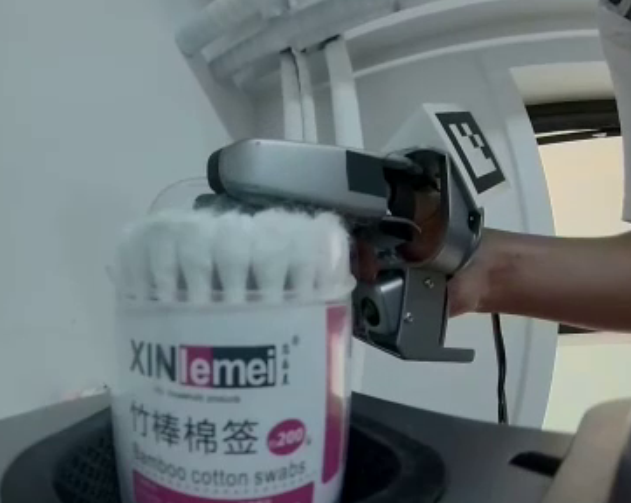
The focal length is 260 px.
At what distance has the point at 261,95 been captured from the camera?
4.466ft

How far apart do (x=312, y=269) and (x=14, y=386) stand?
732 mm

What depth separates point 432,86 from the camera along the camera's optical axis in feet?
3.484

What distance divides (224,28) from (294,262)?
1217mm

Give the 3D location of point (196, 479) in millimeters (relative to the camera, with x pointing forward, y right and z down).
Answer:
(51, -27, 61)

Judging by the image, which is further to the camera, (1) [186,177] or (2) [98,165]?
(1) [186,177]

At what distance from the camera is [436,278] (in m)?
0.157

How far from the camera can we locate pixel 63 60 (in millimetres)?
416

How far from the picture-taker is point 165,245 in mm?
56

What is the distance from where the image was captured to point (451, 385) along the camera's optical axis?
3.023ft

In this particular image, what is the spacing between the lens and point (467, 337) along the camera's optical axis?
3.049 ft

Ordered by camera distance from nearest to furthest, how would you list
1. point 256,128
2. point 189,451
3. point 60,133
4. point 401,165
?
point 189,451 < point 401,165 < point 60,133 < point 256,128

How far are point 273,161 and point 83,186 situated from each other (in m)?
0.702

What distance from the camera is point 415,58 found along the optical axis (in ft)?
3.589

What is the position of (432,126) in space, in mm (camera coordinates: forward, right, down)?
(147, 69, -69)

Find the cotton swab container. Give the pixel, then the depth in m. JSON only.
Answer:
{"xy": [231, 393], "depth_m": 0.055}

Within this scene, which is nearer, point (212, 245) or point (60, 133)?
point (212, 245)

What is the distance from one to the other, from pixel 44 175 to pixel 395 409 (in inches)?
29.93
